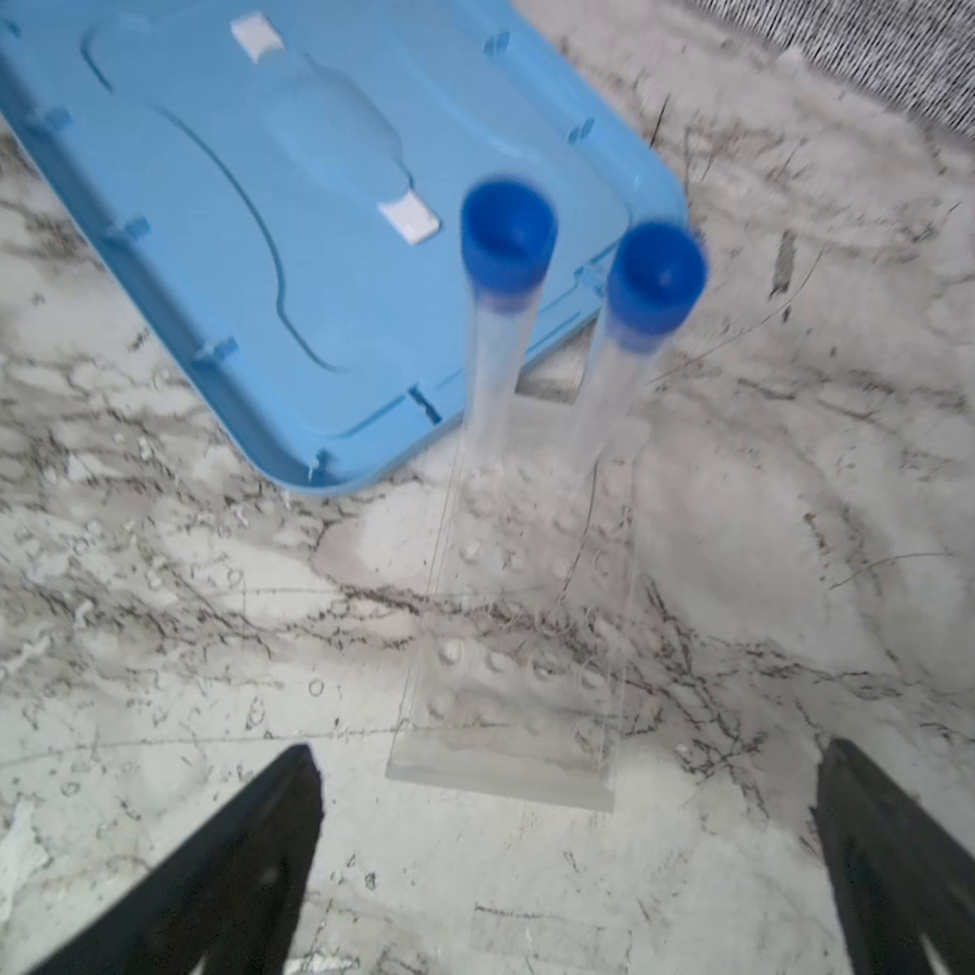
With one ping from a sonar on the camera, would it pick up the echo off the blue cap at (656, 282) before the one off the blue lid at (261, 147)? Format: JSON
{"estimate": "yes"}

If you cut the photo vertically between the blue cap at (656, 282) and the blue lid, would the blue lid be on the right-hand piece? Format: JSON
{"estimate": "no"}

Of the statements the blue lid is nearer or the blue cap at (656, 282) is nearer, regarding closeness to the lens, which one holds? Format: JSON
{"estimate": "the blue cap is nearer"}

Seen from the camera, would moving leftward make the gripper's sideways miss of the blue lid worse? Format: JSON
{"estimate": "no"}

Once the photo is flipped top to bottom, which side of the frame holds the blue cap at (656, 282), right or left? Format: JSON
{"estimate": "right"}

